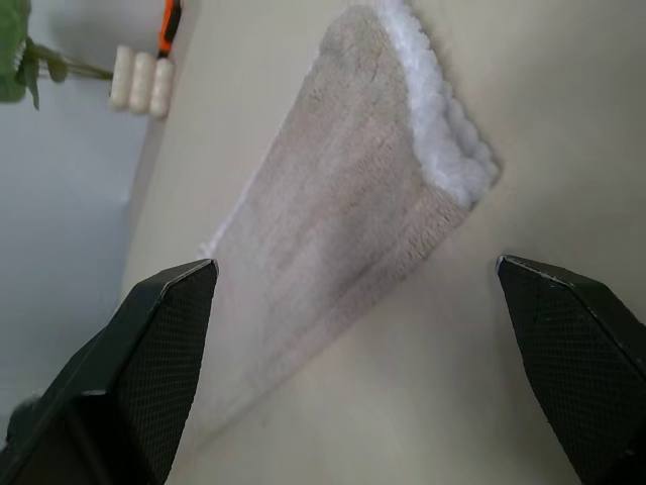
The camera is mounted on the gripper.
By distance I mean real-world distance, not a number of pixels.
Input: Kindly provide the distance between pixel x=556, y=292 and pixel x=456, y=468. Reply in plain English.
Output: The segment joining pixel x=556, y=292 and pixel x=456, y=468 has a length of 57 mm.
Input: Does pixel x=399, y=89 appear deeper in the image than pixel x=556, y=292? Write 1 for yes and 0 for no.
Output: 1
Input: What is the true 3D distance from pixel x=494, y=280 to pixel x=626, y=172? Reply in plain English.
Output: Pixel x=494, y=280 and pixel x=626, y=172 sit about 36 mm from each other.
Input: Need the farther of pixel x=494, y=280 and pixel x=142, y=367 from the camera. Reply in plain English.
Output: In terms of distance to the camera, between pixel x=494, y=280 and pixel x=142, y=367 the larger belongs to pixel x=494, y=280.
Input: Could you check which is nearer to the camera, pixel x=626, y=172 or pixel x=456, y=468? Reply in plain English.
Output: Of pixel x=626, y=172 and pixel x=456, y=468, the lower depth value goes to pixel x=626, y=172.
Input: How far does pixel x=577, y=45 lie from the point of view of this shot? Reply in plain English.
Output: Relative to the camera, pixel x=577, y=45 sits at a depth of 91 mm.
